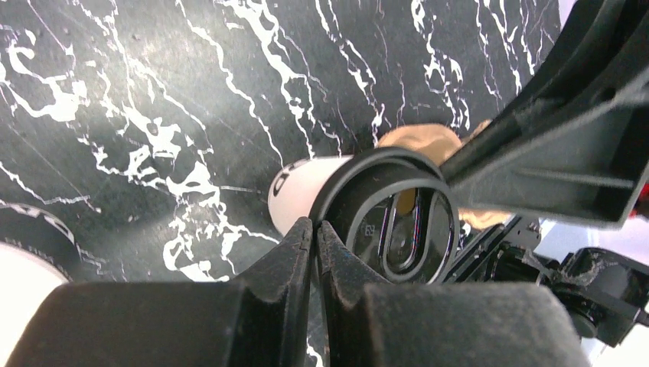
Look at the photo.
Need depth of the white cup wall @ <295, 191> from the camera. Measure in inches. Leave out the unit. 7.7
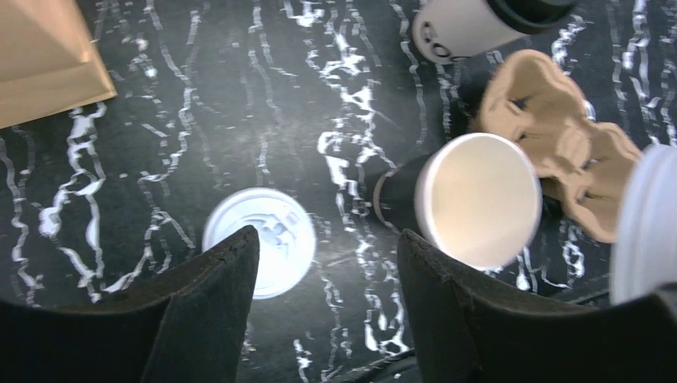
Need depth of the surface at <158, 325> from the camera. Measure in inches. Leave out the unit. 2.6
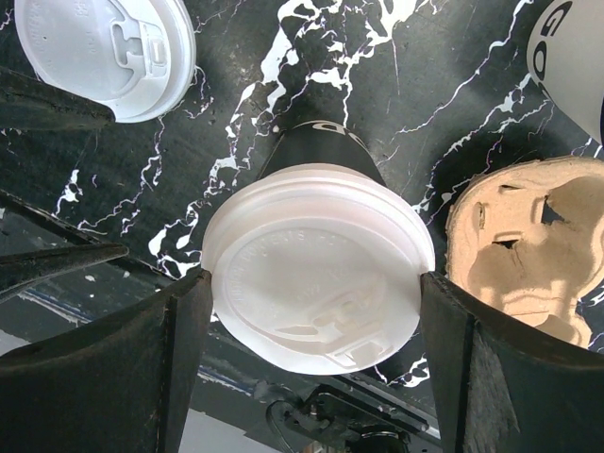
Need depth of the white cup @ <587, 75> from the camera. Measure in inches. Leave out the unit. 6.0
